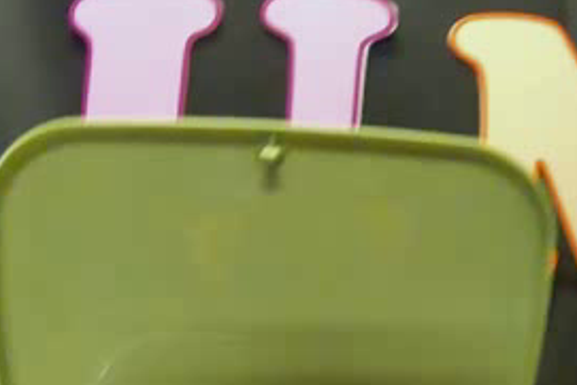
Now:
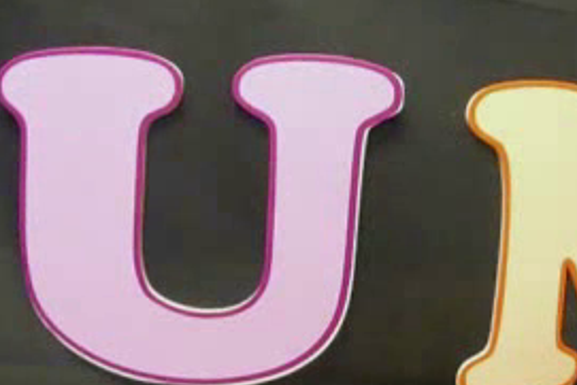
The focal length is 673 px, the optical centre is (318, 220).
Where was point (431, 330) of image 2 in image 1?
hidden
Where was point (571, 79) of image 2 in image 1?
[539, 15]
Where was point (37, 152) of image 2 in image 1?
[100, 65]
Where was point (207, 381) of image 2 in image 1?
hidden
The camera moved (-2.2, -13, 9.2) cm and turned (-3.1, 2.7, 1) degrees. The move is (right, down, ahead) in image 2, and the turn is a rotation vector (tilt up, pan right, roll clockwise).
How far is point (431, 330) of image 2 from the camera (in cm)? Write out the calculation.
Match in image 1: hidden, so can't triangulate
Depth by eye ≈ 50.4 cm
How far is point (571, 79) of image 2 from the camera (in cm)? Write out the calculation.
Match in image 1: (539, 15)
Lens distortion: too large to triangulate
Depth by eye ≈ 50.2 cm
